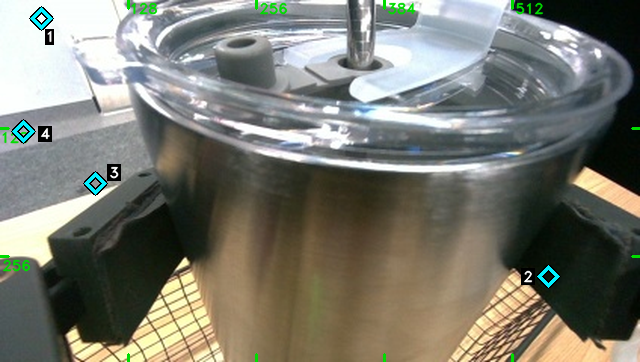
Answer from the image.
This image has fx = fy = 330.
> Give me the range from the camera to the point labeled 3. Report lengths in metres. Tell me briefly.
It's 1.171 m away.
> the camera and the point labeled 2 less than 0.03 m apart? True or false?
false
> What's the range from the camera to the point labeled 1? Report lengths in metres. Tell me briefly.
Its depth is about 1.204 m.
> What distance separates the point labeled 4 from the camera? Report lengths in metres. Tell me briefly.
Depth: 1.336 m.
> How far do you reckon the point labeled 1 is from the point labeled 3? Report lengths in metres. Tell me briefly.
They're about 0.648 m apart.
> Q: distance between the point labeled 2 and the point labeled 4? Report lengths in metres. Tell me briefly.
1.805 m or so.
